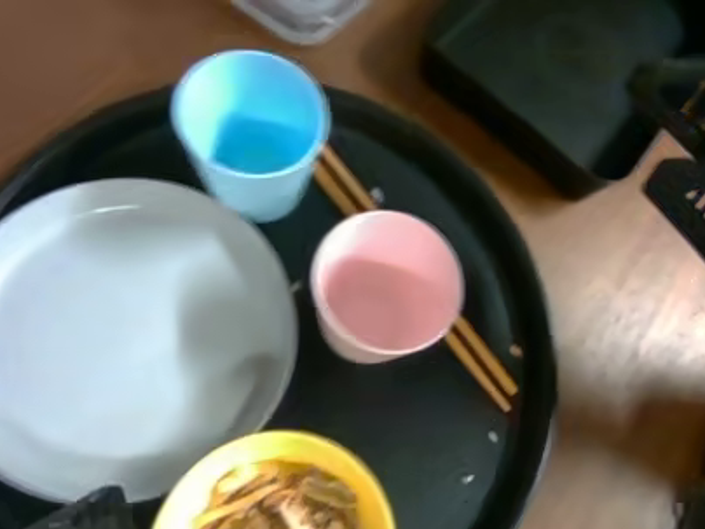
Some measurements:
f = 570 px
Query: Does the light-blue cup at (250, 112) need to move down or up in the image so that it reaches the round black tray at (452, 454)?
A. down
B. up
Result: A.
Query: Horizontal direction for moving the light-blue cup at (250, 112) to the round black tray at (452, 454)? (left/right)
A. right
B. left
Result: A.
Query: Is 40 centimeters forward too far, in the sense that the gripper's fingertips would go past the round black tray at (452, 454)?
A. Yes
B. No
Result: A.
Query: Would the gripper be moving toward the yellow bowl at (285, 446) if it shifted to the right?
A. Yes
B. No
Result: B.
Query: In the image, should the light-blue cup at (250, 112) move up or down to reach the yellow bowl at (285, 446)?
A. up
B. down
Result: B.
